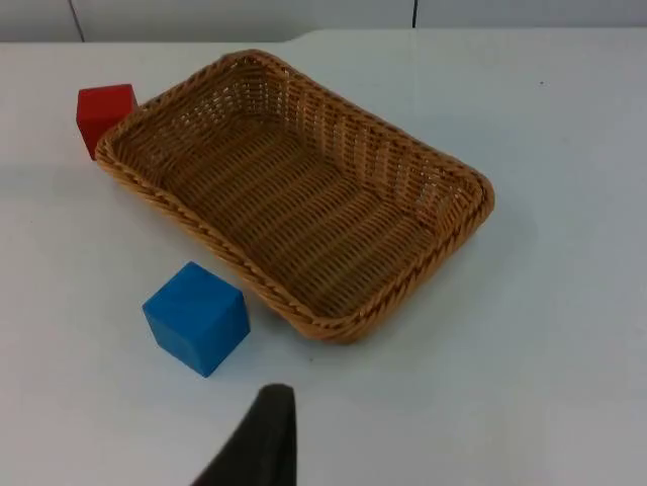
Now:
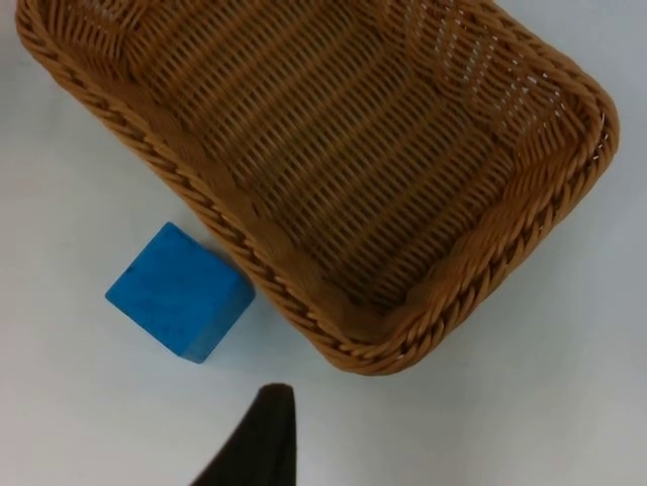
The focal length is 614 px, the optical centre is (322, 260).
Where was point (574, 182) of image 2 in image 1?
[467, 222]
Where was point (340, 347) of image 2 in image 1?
[312, 322]
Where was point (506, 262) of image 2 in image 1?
[425, 268]
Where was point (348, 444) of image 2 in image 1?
[322, 430]
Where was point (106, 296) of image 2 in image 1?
[143, 307]
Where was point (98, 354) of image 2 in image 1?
[126, 374]
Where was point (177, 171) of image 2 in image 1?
[199, 226]
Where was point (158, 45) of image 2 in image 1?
[187, 177]
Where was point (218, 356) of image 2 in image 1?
[221, 373]
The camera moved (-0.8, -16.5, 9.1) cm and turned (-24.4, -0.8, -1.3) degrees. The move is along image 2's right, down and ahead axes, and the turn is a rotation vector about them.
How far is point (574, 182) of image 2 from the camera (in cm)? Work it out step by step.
Match in image 1: (467, 222)
Lens distortion: small
Corrected for the turn = (467, 222) rotated by (24.4, 0.8, 1.3) degrees = (500, -62)
Disparity in y = -62 - 182 = -244 px
Pixels from centre = -62 - 260 = -322 px
Depth = (focal length · move down - pixels from centre · move ahead) / disparity = (614 · (-16.5) - (-322) · 9.1) / (-244) = (-10131 - (-2930.2)) / (-244) = -7200.8 / (-244) = 29.5 cm
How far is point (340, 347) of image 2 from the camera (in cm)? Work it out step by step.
Match in image 1: (312, 322)
Lens distortion: small
Corrected for the turn = (312, 322) rotated by (24.4, 0.8, 1.3) degrees = (322, 53)
Disparity in y = 53 - 347 = -294 px
Pixels from centre = 53 - 260 = -207 px
Depth = (focal length · move down - pixels from centre · move ahead) / disparity = (614 · (-16.5) - (-207) · 9.1) / (-294) = (-10131 - (-1883.7)) / (-294) = -8247.3 / (-294) = 28.1 cm
